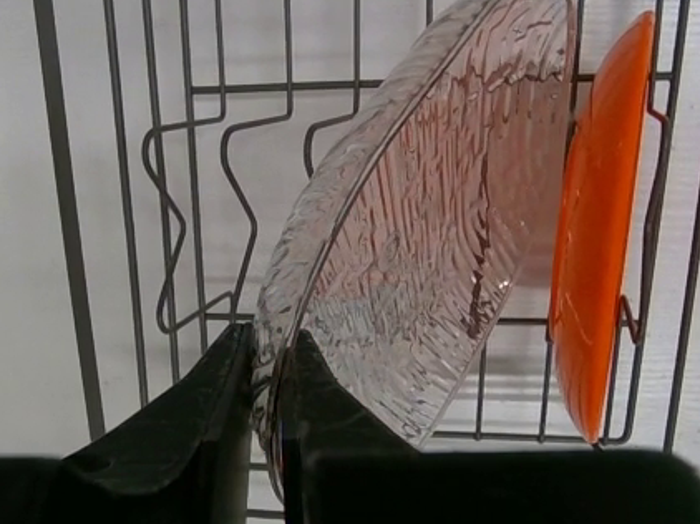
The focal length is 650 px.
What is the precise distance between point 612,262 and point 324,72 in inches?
6.83

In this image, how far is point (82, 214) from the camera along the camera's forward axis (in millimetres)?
330

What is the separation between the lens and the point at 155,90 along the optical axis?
31.1 cm

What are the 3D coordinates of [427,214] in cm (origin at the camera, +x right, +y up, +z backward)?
(2.3, 1.4, -19.7)

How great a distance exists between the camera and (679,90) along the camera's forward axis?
0.988ft

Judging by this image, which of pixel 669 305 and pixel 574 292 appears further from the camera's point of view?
pixel 669 305

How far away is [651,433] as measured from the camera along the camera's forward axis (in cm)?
34.5

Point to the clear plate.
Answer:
[422,211]

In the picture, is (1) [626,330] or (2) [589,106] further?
(1) [626,330]

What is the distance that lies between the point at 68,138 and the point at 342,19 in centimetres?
14.9

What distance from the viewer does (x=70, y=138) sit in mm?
320

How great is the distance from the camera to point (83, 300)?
0.343m

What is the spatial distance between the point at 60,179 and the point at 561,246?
25.0cm

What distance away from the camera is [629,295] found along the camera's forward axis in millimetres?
326

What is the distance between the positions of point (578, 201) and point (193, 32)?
0.200 meters

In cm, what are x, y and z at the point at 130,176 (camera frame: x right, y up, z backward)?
(-11.2, 4.4, -32.3)

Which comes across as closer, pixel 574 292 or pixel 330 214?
pixel 330 214

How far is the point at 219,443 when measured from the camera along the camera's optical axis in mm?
80

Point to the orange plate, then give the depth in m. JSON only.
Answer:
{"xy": [597, 226], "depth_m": 0.184}
